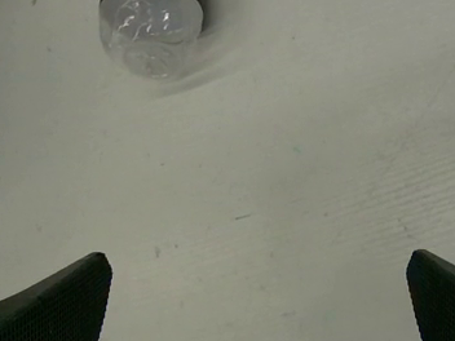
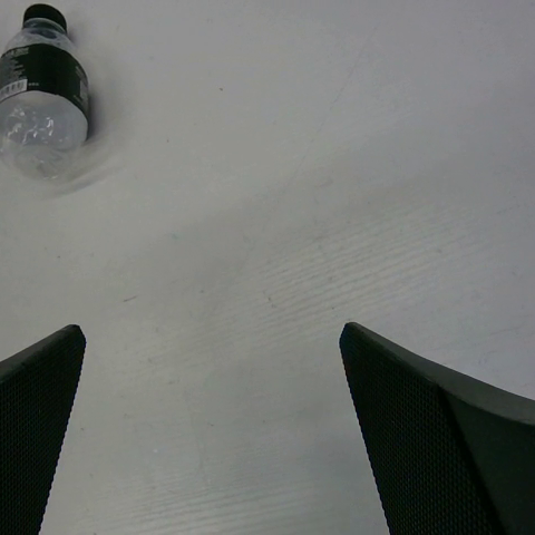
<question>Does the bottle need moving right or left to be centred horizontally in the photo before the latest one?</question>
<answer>Right</answer>
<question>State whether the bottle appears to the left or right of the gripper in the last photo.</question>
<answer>Left</answer>
